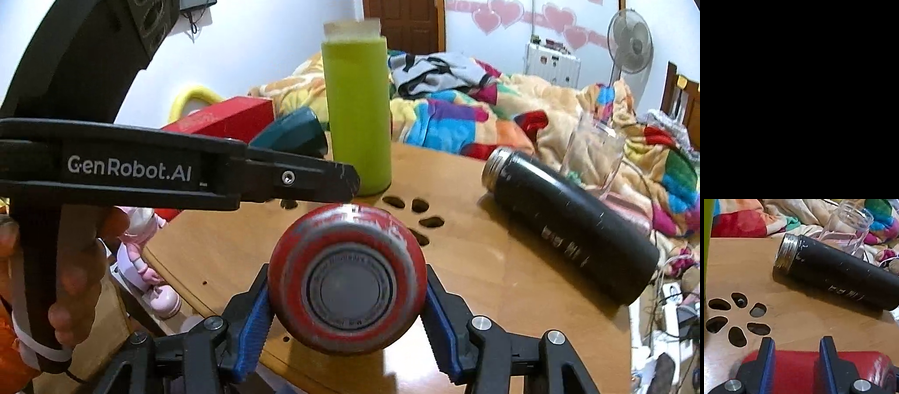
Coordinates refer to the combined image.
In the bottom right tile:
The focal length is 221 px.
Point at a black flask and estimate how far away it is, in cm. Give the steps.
Location: (838, 272)
Edges: (833, 293), (848, 254)
Size in pixels = √((848 - 833)² + (293 - 254)²) = 42 px
Physical size ≈ 6.5 cm
Depth = focal length × physical size / size in pixels = 221 × 6.5 / 42 = 34.2 cm
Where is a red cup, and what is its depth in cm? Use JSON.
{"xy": [799, 387], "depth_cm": 12.4}
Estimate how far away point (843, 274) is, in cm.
31.5
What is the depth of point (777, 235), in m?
0.612
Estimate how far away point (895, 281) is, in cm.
33.7
